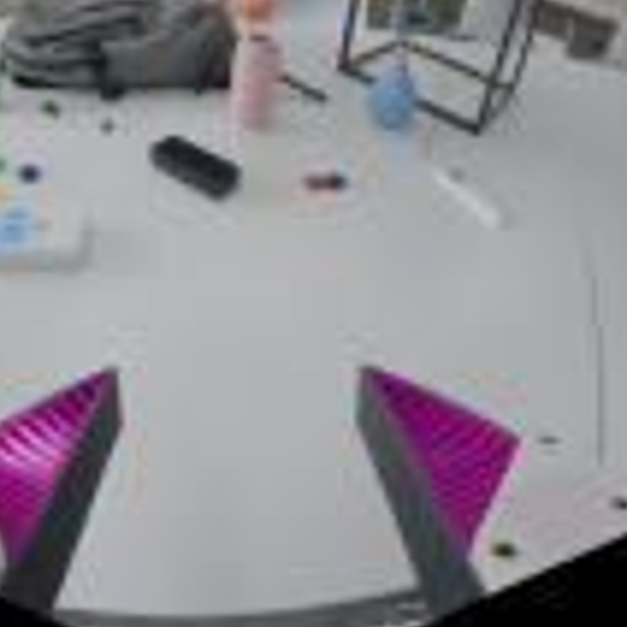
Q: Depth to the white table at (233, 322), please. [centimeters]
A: 55.7 centimeters from the camera.
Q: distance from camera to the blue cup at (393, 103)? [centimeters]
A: Close to 86.2 centimeters.
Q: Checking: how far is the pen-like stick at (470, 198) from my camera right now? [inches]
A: Around 30.5 inches.
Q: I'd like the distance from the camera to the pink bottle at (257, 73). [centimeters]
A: Depth: 74.7 centimeters.
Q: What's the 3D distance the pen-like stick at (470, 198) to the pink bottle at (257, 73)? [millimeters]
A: My estimate is 391 millimeters.
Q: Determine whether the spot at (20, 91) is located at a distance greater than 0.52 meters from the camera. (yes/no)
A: yes
